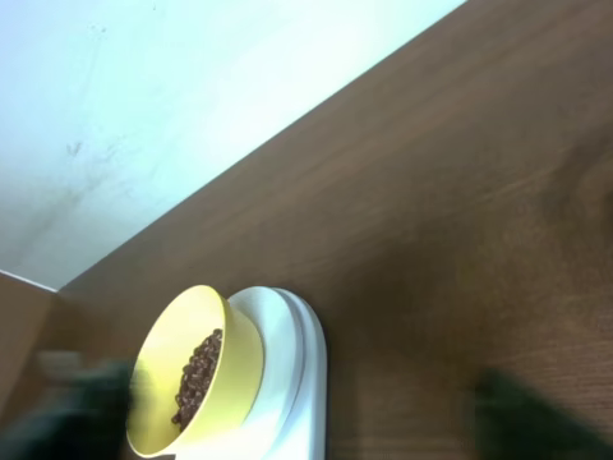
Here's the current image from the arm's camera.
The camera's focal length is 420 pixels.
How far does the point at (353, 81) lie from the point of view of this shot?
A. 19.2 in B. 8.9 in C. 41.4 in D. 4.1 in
A. 19.2 in

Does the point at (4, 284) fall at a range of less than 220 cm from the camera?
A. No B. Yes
B. Yes

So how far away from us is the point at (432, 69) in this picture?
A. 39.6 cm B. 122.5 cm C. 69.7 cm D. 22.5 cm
A. 39.6 cm

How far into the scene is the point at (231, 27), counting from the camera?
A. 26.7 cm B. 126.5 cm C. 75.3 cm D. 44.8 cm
D. 44.8 cm

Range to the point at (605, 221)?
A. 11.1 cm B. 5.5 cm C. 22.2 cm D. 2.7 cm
C. 22.2 cm

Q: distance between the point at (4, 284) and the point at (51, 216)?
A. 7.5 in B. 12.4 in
B. 12.4 in

